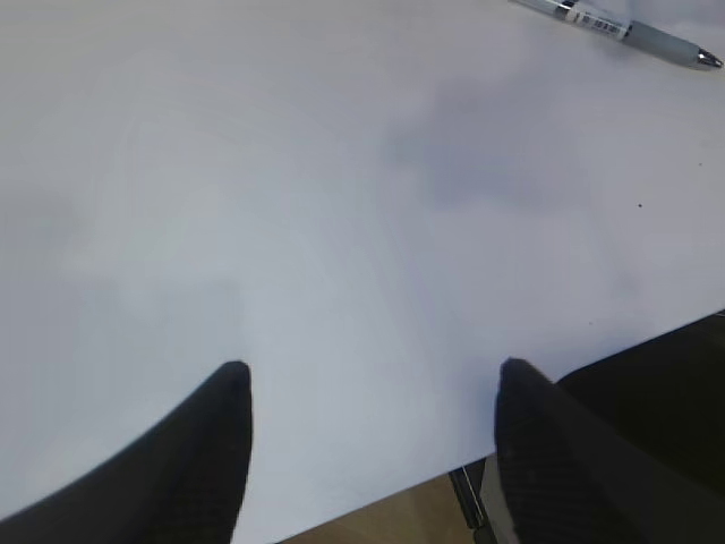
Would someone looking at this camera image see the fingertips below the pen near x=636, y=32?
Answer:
yes
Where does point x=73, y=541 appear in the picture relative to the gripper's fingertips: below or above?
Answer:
below
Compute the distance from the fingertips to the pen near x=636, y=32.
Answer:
28.6 centimetres
